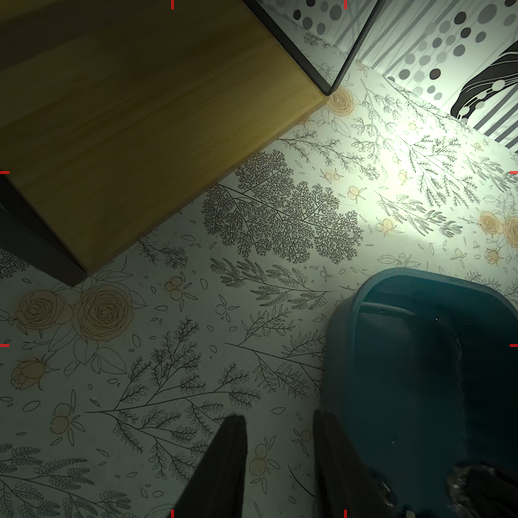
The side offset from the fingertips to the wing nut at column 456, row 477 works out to 10.6 centimeters right.
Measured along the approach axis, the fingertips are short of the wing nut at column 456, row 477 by 3.6 centimeters.
